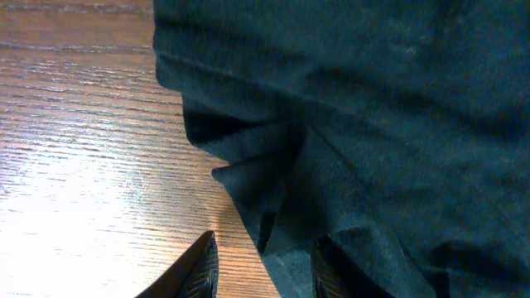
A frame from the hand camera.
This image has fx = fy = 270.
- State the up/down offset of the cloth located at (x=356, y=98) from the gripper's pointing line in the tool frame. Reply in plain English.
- In the gripper frame, the vertical correction needed to align with the cloth is 0.051 meters up.
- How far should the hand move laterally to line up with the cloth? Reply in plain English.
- The off-center distance of the cloth from the gripper centerline is 0.028 meters to the right.
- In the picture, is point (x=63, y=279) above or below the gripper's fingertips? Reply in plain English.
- Point (x=63, y=279) appears below the gripper's fingertips in the picture.
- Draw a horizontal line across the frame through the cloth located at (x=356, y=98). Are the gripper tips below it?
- Yes.
